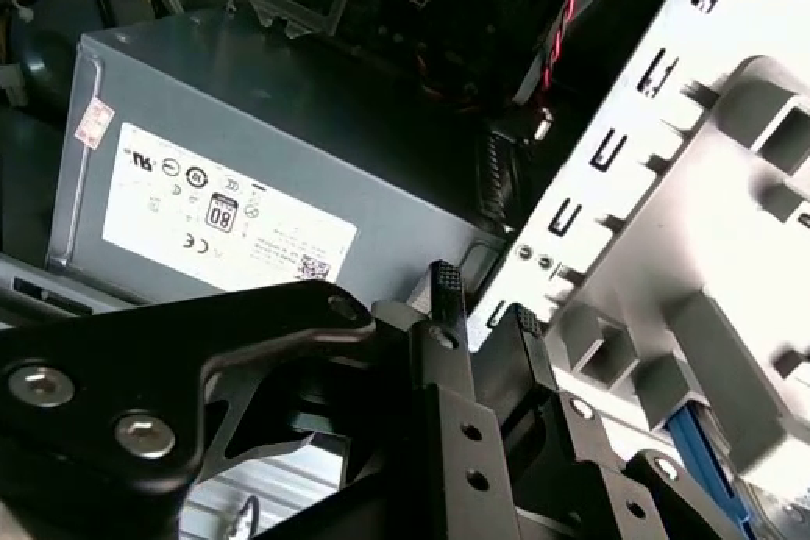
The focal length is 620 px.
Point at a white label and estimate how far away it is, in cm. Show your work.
Pixel: (184, 213)
Edges: (113, 180), (335, 280)
Span in the image = √((335 − 113)² + (280 − 180)²) = 243 px
Actual span ≈ 7.7 cm
Depth = focal length × actual span ÷ span in the image = 620 × 7.7 ÷ 243 = 19.6 cm
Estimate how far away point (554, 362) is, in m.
0.408
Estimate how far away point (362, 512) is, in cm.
7.9
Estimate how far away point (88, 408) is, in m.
0.068
